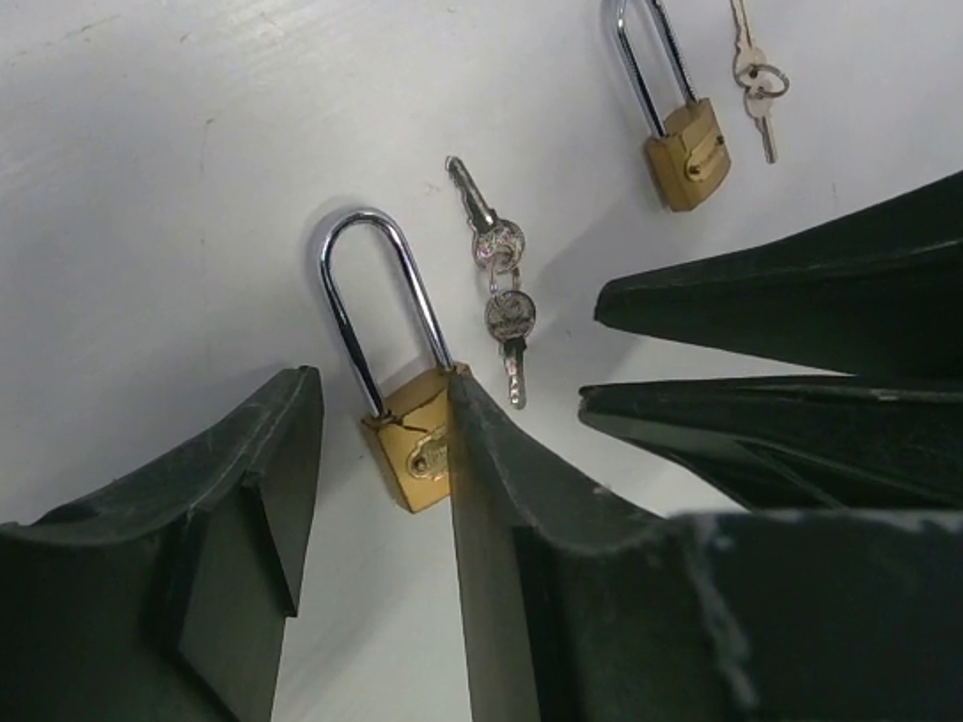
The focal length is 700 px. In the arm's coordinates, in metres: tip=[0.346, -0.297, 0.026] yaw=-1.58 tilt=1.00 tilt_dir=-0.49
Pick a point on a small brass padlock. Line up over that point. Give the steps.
Small brass padlock: pixel (417, 437)
Going straight down, the gripper lands at: (346, 371)
Error right in the picture ≈ 0.017 m
Error up in the picture ≈ -0.016 m
Picture right, in the arm's axes = (cos(yaw), sin(yaw)) = (cos(-1.58), sin(-1.58)) = (-0.009, -1.000)
Picture up, in the arm's axes = (-sin(yaw), cos(yaw)) = (1.000, -0.009)
Move = error right * picture right + error up * picture up = 0.017 * (-0.009, -1.000) + (-0.016) * (1.000, -0.009) = (-0.016, -0.017) m
New position = tip + move = (0.346, -0.297) + (-0.016, -0.017) = (0.330, -0.314) m
Distance to move = sqrt((-0.016)^2 + (-0.017)^2) = 0.023 m
Already lined up (within 0.02 m)? 0.023 >= 0.02, so no
